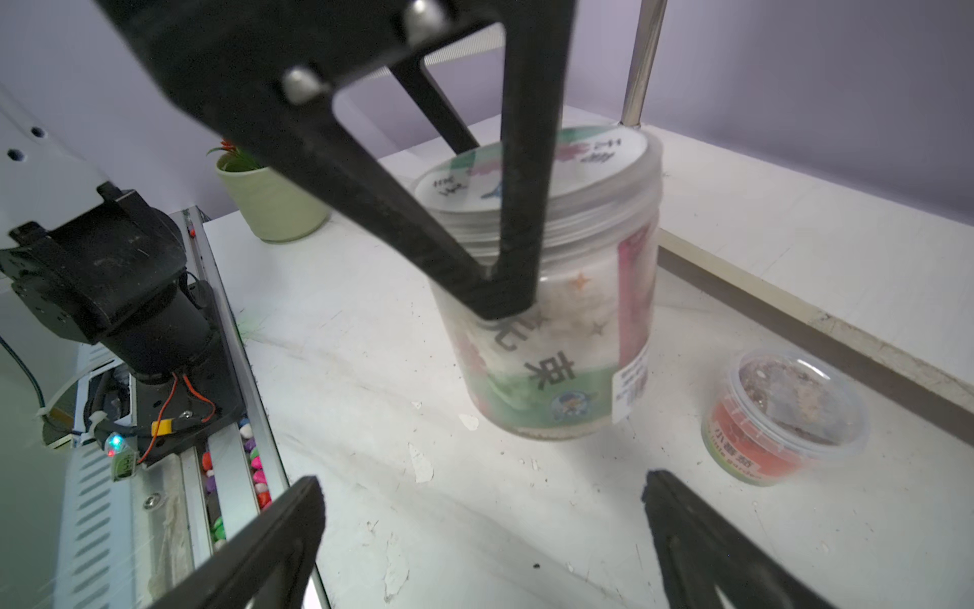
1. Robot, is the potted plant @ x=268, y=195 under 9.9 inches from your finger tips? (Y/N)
N
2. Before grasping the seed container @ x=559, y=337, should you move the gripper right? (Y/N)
Y
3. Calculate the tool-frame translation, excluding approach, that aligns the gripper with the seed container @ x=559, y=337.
0.9 inches right, then 1.2 inches up
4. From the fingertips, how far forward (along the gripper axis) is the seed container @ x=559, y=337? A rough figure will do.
1 inch
